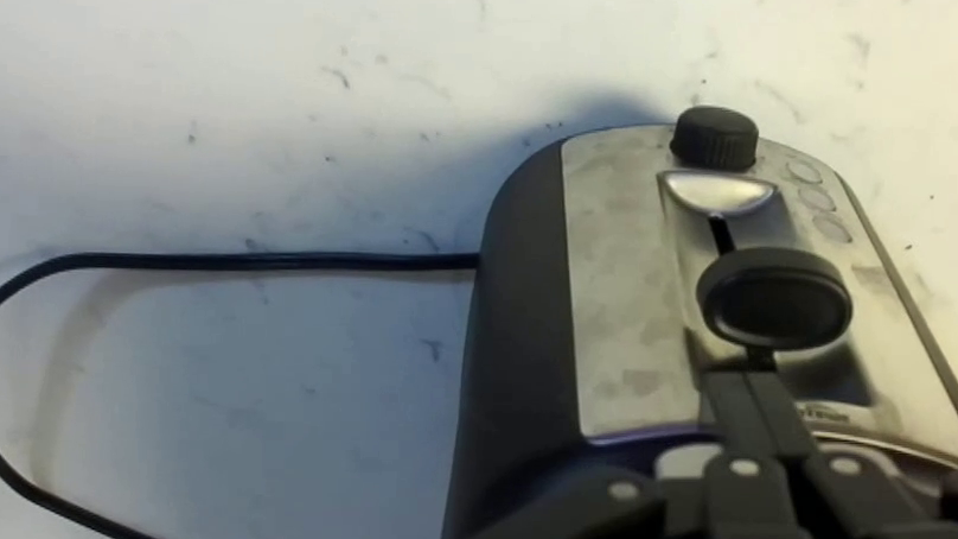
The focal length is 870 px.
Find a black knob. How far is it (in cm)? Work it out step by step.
Position in the image: (716, 131)
Edges: (674, 131), (755, 145)
Size in the image = sqrt((755 - 674)^2 + (145 - 131)^2) = 82 px
Physical size: about 2.6 cm
Depth = focal length * physical size / size in the image = 870 * 2.6 / 82 = 27.6 cm
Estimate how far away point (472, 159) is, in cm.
33.2
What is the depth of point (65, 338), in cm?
37.4
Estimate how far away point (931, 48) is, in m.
0.31
